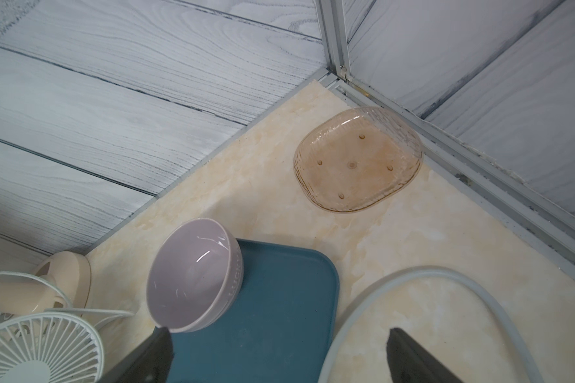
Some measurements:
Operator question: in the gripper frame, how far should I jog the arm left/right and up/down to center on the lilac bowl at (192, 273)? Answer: Left 114 millimetres; down 110 millimetres.
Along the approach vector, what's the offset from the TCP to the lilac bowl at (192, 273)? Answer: 147 millimetres.
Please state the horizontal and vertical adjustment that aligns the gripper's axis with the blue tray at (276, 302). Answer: Left 6 millimetres; down 113 millimetres.
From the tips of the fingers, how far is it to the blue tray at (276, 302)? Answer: 156 millimetres.
